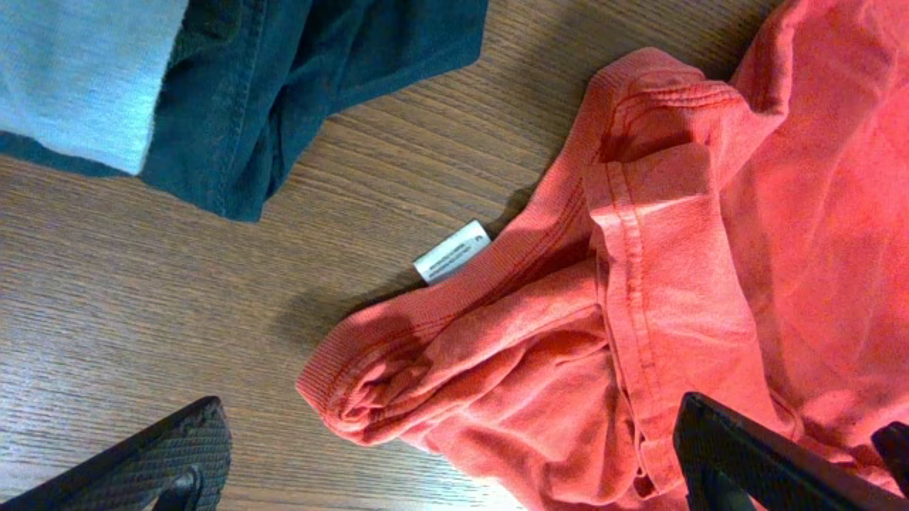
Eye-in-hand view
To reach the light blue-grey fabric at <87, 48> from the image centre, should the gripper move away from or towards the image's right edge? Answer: away from
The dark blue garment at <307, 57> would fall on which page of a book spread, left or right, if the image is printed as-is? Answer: left
